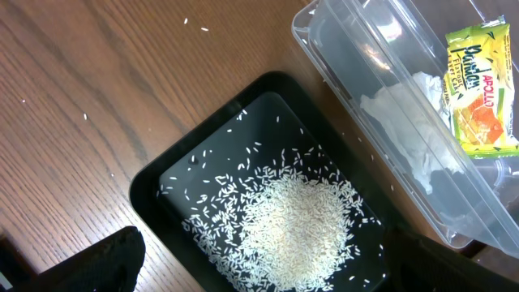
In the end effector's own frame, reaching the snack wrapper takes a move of 8.4 in right, 0.7 in up and 7.3 in forward.
